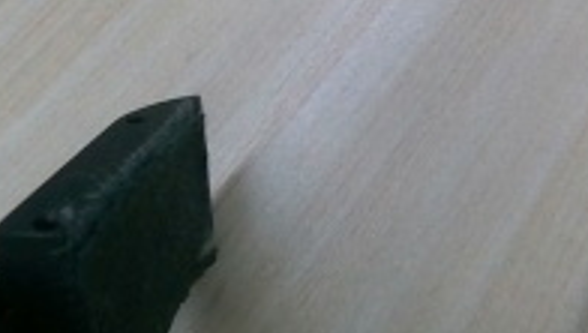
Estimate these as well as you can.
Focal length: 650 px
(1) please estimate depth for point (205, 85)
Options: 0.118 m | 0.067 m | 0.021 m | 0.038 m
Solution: 0.118 m
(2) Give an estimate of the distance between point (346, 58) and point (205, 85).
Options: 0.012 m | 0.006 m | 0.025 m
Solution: 0.025 m
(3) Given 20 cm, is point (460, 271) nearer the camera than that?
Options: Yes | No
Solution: Yes
